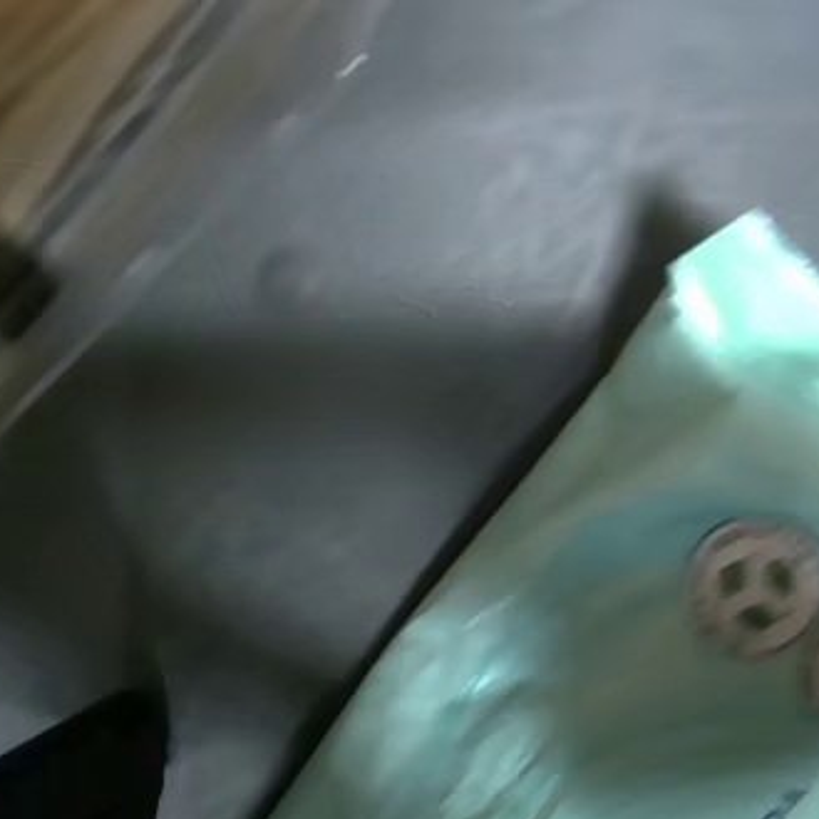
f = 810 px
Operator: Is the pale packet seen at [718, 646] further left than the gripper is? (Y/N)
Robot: N.
